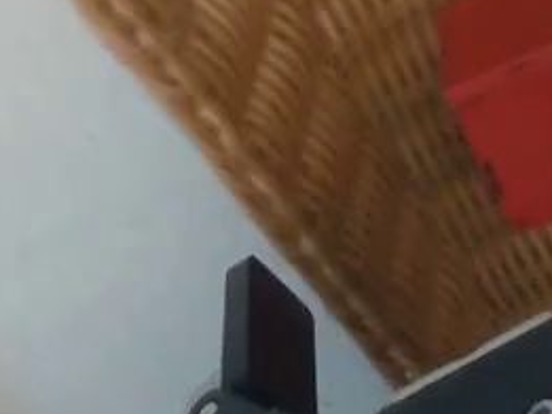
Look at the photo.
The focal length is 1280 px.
the spot at x=17, y=377 distance from viewpoint: 466 mm
spatial distance the spot at x=47, y=32 to the spot at x=17, y=377: 141 mm
Euclidean the spot at x=138, y=368–the spot at x=514, y=5: 201 mm
nearer item, the spot at x=514, y=5 vs the spot at x=51, y=315: the spot at x=514, y=5
the spot at x=326, y=167 distance from the spot at x=51, y=315: 137 mm
proximity winner the spot at x=94, y=273 vs the spot at x=326, y=167: the spot at x=326, y=167
estimated depth of the spot at x=47, y=32: 385 mm
